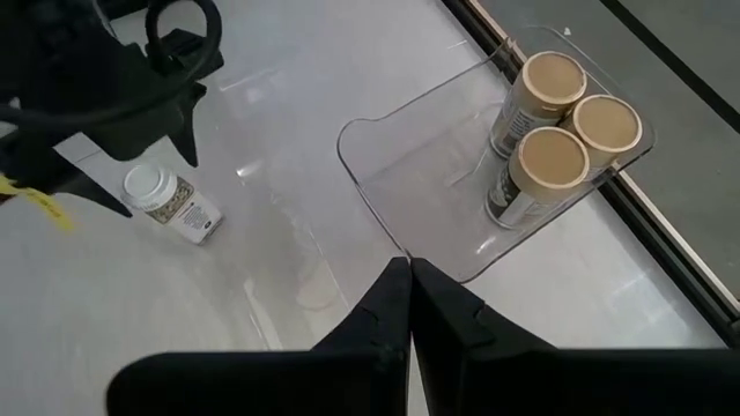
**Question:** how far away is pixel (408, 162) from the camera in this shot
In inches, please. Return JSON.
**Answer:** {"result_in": 17.3}

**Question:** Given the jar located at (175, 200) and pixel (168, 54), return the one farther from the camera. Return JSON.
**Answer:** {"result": "jar located at (175, 200)"}

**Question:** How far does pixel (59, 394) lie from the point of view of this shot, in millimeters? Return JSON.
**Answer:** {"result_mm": 350}

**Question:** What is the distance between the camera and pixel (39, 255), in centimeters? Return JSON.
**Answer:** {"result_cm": 39.8}

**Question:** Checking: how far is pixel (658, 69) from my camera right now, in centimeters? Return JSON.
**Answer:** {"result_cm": 158.9}

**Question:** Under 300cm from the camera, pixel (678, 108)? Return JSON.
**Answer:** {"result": true}

